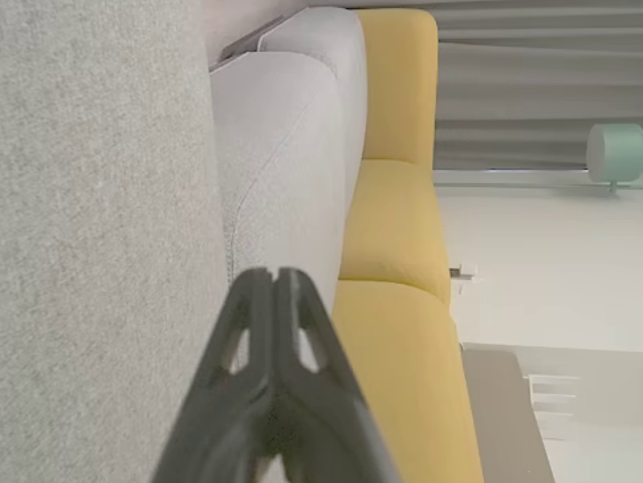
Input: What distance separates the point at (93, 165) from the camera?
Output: Maybe 22.2 centimeters.
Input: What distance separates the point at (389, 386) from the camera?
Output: Maybe 137.0 centimeters.
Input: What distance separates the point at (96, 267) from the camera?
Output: Maybe 22.5 centimeters.
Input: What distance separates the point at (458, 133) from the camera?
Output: Maybe 381.3 centimeters.
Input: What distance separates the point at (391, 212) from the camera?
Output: Maybe 229.8 centimeters.
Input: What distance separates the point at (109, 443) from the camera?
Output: Maybe 23.6 centimeters.
